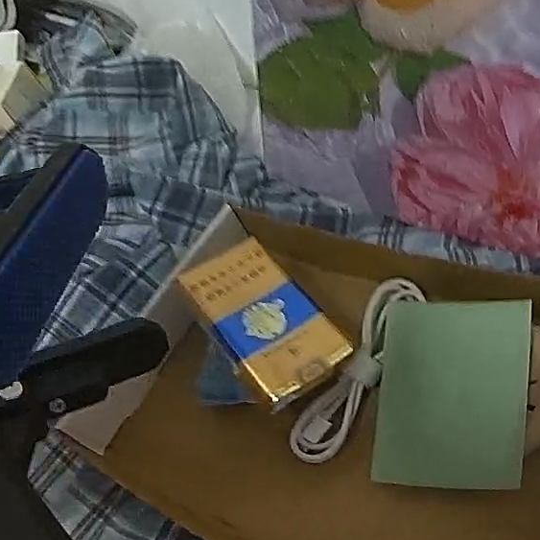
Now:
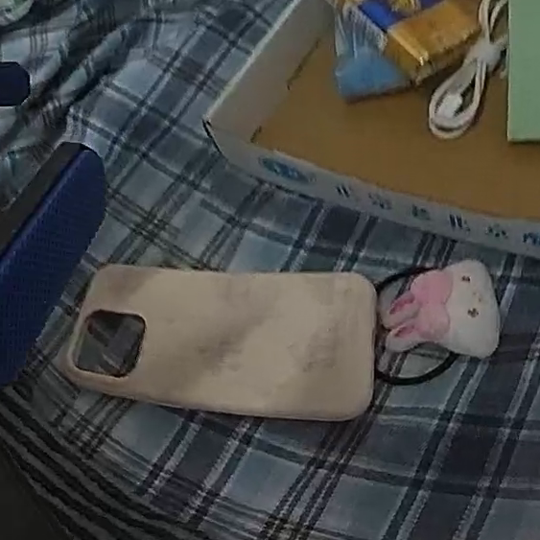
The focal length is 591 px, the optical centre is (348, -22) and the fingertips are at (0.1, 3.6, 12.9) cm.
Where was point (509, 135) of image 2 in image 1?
[374, 476]
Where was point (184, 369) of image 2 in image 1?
out of view
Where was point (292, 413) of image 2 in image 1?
out of view
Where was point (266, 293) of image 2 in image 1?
out of view
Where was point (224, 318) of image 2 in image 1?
out of view
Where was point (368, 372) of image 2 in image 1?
out of view
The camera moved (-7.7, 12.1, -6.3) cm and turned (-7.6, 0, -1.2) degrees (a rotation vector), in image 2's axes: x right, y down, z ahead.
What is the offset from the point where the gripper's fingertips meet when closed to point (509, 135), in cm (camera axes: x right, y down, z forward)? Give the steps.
Same point in image 1: (374, 476)
Lens distortion: too large to triangulate
Estimated depth ≈ 29.1 cm
Right of the camera ≈ 8.4 cm
Down from the camera ≈ 8.1 cm
Offset = (right, down, depth) - fingertips = (8.4, 8.1, 29.1) - (0.1, 3.6, 12.9) = (8.3, 4.5, 16.2) cm
Between the fingers? no
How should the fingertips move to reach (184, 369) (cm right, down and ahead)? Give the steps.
Same point in image 1: out of view, so can't triangulate
Estimated depth ≈ 20.7 cm
Right of the camera ≈ -7.1 cm
Down from the camera ≈ 16.9 cm
Offset = (right, down, depth) - fingertips = (-7.1, 16.9, 20.7) - (0.1, 3.6, 12.9) = (-7.2, 13.3, 7.8) cm
Between the fingers? no
